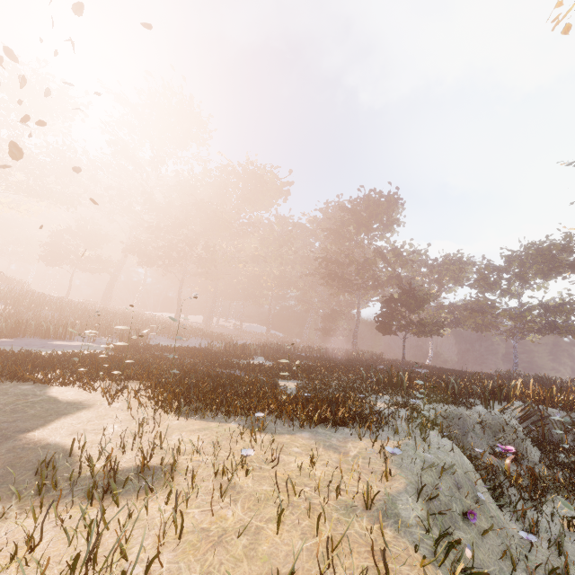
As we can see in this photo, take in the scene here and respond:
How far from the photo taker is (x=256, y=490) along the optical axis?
12.7 feet

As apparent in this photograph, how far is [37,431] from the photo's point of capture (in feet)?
17.2

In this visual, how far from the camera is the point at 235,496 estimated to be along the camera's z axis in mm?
3758

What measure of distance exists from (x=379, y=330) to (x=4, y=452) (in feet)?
102

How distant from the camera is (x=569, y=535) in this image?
521 cm

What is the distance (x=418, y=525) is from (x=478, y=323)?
154 feet

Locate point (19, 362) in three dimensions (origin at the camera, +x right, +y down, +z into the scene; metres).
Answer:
(-7.61, 2.13, 8.16)

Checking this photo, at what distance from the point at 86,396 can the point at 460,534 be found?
814cm

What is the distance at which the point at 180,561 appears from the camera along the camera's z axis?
2.73 m

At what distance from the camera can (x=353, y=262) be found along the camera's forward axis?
137 feet

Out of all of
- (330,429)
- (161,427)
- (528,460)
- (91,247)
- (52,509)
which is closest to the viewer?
(52,509)

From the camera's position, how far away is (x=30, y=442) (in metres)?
4.90

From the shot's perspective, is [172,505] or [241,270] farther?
[241,270]

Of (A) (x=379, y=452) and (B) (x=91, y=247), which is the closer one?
(A) (x=379, y=452)

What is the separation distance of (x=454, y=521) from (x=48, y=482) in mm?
5989

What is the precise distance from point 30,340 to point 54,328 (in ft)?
7.29

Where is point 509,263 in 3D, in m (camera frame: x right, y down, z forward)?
(29.92, -3.20, 38.69)

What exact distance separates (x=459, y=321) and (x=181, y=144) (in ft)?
182

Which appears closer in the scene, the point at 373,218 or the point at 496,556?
the point at 496,556

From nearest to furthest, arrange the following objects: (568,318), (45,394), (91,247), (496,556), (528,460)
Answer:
1. (496,556)
2. (45,394)
3. (528,460)
4. (568,318)
5. (91,247)

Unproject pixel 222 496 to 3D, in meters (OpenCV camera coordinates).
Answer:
(-0.84, 2.70, 3.72)

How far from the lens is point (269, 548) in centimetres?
293

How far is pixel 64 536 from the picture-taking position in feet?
10.1
